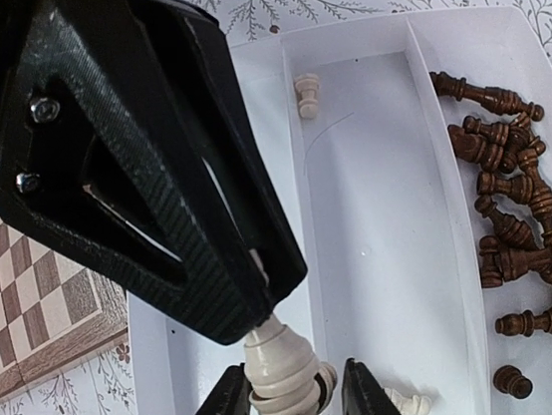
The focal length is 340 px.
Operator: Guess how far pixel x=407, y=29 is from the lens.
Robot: 7.2 inches
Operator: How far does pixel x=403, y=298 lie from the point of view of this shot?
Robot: 6.6 inches
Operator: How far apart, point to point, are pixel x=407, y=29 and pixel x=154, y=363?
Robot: 10.2 inches
